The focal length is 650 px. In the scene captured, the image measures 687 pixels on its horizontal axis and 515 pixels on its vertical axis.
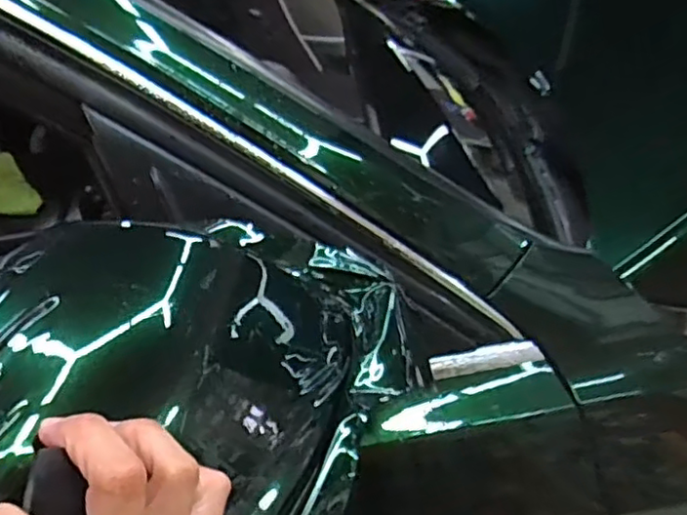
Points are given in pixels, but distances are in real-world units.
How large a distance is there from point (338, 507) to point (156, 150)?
262 mm

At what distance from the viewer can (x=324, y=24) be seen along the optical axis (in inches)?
59.57

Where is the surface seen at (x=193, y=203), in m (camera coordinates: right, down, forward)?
(-0.107, -0.039, 0.458)

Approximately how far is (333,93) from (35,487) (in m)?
1.19

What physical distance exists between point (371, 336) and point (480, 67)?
815 mm

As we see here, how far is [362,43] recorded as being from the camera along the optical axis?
1.47m

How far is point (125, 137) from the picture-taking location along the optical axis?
0.43 m

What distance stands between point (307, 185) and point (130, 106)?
138mm

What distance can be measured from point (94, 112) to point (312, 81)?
96.0cm

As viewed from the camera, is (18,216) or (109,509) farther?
(18,216)

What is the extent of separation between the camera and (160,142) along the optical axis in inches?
17.86

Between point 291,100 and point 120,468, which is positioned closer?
point 120,468

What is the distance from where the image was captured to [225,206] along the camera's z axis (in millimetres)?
469

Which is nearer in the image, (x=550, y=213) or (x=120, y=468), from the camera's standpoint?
(x=120, y=468)

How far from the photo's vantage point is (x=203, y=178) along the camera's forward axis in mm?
459

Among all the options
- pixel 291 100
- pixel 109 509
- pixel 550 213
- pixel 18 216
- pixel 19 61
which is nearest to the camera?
pixel 109 509

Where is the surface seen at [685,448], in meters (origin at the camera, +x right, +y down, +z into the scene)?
(0.763, 0.426, 1.486)

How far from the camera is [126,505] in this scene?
0.741 ft

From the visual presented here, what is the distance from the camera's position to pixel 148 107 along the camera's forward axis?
0.44 metres

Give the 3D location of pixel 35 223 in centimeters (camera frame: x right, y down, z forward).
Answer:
(-72.9, -8.0, 149.6)

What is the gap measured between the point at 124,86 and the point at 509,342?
15.04 inches

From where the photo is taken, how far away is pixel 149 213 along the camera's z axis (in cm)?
45.0

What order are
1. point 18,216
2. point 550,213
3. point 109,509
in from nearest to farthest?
point 109,509, point 550,213, point 18,216
